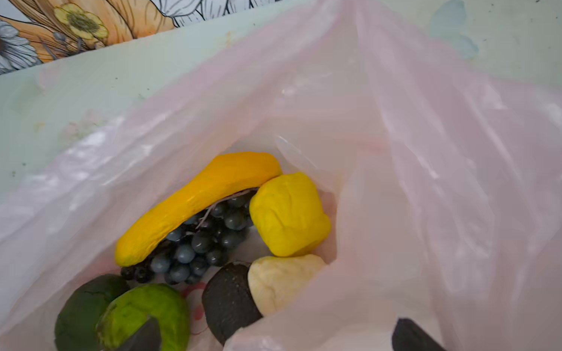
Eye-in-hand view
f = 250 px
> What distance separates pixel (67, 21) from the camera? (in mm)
about 382 mm
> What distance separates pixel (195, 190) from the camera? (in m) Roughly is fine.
about 0.22 m
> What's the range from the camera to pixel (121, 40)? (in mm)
about 414 mm
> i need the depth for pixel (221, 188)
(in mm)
about 224 mm
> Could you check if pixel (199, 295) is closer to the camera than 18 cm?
no
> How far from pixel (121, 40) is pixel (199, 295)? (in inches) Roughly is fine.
about 16 in
